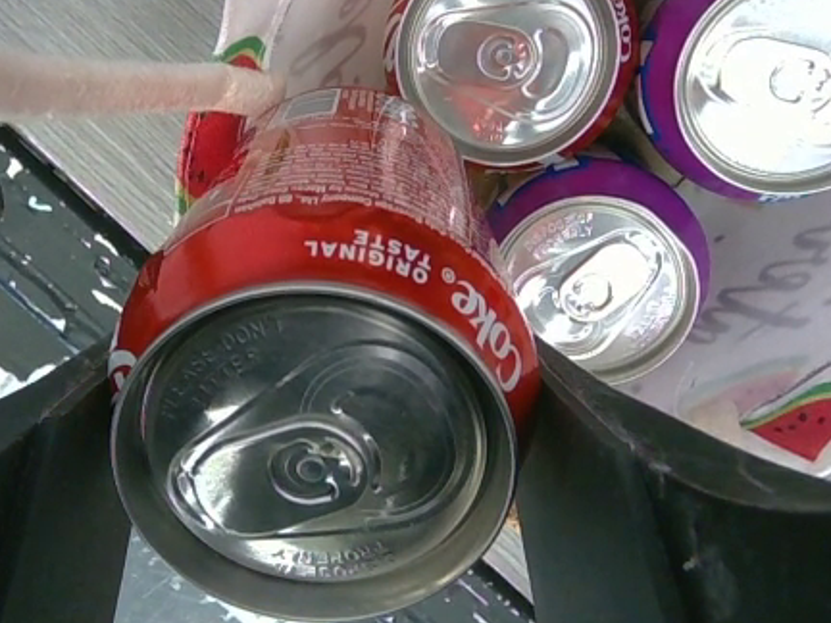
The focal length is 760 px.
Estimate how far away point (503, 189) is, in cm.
20.9
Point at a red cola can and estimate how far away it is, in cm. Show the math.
Pixel: (327, 368)
Edge pixels: (128, 304), (533, 405)
Size in pixels = sqrt((533 - 128)**2 + (405 - 304)**2) = 417 px
Physical size ~ 6.0 cm
Distance from the camera = focal length * physical size / size in pixels = 760 * 6.0 / 417 = 10.9 cm
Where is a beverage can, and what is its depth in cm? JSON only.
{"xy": [514, 18], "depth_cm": 18.1}
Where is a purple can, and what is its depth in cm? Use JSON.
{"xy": [789, 50], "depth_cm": 17.0}
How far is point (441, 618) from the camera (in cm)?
38.8
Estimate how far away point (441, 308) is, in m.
0.10
